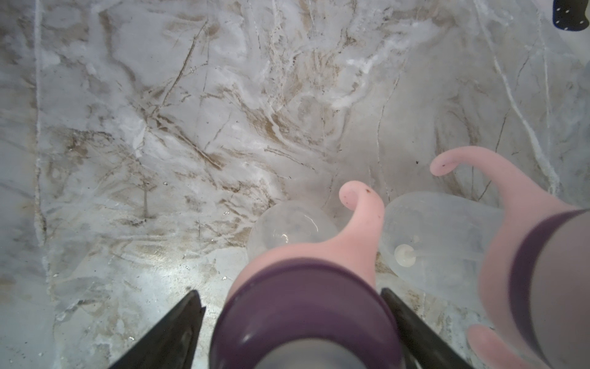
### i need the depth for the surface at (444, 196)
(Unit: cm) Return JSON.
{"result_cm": 21.8}

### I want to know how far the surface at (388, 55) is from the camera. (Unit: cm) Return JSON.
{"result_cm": 21.6}

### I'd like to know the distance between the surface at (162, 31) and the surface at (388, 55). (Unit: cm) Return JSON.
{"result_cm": 22.9}

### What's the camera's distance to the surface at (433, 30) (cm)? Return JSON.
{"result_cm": 22.1}

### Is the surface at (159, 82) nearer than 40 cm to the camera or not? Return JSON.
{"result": true}

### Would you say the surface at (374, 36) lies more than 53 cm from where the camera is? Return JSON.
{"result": false}

